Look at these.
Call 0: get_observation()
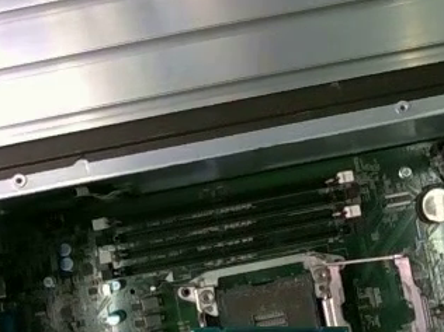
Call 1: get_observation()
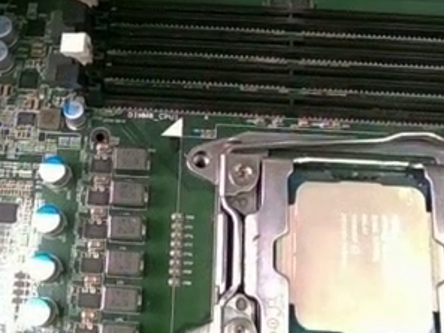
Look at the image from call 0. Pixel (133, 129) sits 19.8 cm from the camera.
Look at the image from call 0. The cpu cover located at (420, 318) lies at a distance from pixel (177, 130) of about 17.0 cm.
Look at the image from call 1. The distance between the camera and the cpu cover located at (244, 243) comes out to 17.5 cm.
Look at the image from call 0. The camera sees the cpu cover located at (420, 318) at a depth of 27.9 cm.
